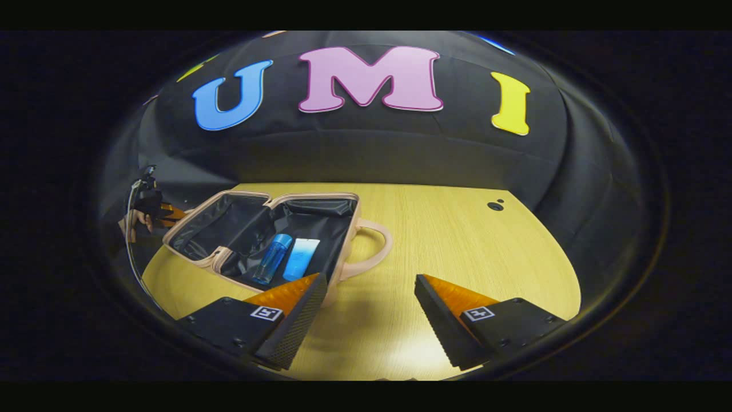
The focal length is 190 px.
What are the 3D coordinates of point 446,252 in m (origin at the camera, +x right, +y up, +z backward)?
(0.160, -0.096, -0.335)

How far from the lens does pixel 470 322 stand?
63 millimetres

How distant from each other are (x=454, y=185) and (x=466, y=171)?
2.82 inches

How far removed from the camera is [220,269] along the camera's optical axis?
242mm

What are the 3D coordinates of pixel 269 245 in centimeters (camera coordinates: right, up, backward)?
(-21.4, -8.5, -34.9)

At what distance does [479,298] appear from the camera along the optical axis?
8.9 centimetres

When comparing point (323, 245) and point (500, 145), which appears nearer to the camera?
point (323, 245)

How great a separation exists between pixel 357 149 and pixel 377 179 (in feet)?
0.431

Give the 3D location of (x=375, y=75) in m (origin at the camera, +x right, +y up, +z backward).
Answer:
(0.020, 0.376, -0.326)

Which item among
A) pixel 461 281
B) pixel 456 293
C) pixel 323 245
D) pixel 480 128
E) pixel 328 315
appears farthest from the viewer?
pixel 480 128

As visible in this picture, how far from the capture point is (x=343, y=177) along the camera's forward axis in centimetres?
56.0

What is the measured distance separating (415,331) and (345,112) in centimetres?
53.4

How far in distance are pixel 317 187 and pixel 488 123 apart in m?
0.586

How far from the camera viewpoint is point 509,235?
0.360 meters

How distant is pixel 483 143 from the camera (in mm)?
436

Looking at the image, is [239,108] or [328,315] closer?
[328,315]

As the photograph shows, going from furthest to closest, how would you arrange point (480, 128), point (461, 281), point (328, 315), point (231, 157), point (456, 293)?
point (231, 157) → point (480, 128) → point (461, 281) → point (328, 315) → point (456, 293)

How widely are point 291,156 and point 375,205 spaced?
30.5 centimetres

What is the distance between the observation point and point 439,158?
0.488 metres

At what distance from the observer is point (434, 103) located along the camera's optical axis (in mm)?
371

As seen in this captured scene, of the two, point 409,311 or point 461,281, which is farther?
point 461,281

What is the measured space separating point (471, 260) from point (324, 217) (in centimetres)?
34.4

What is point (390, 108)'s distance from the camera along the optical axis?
388 mm
